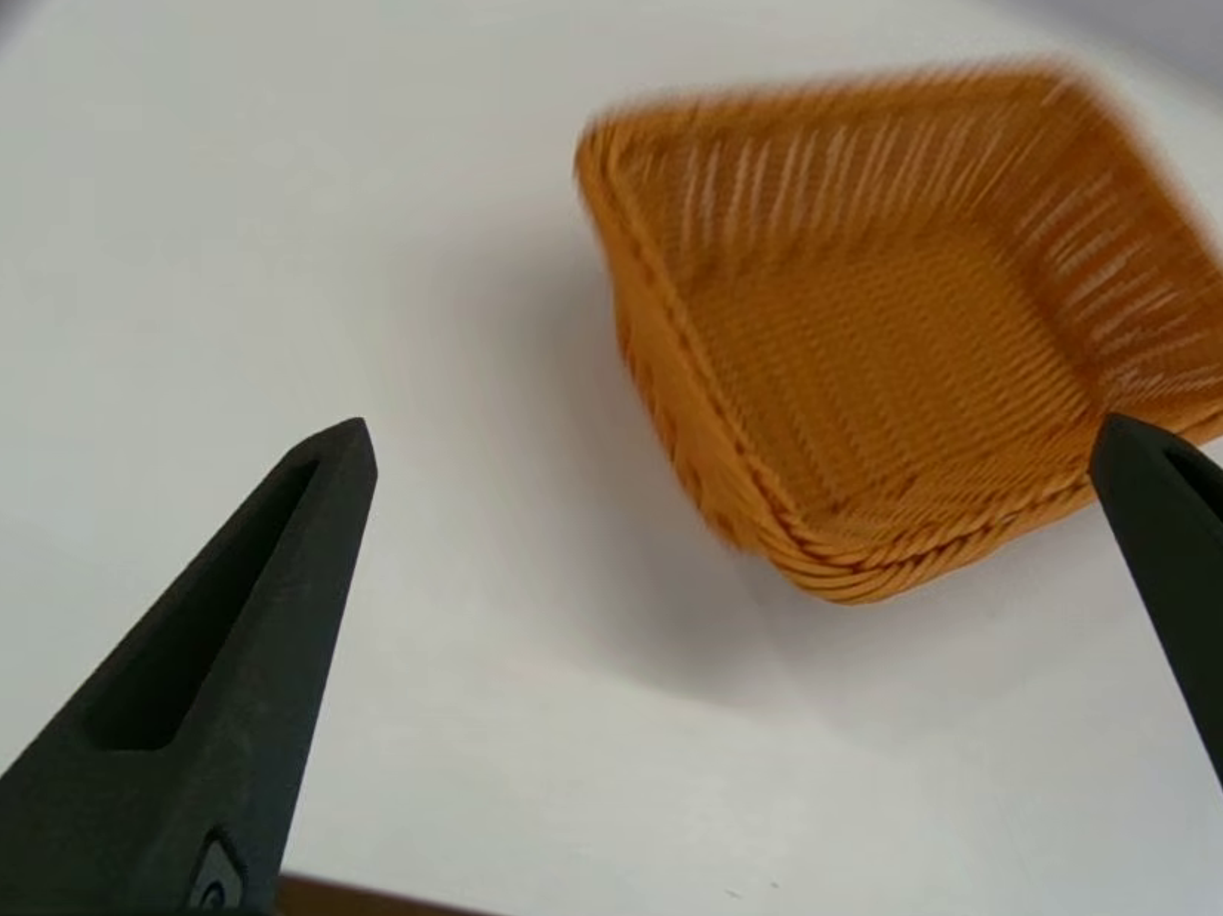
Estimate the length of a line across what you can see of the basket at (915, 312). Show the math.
True size ≈ 18.9 cm
Edge pixels: (815, 87), (1036, 529)
Size in the image = √((1036 − 815)² + (529 − 87)²) = 494 px
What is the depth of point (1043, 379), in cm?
46.2
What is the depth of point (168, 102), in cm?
34.6
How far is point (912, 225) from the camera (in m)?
0.456
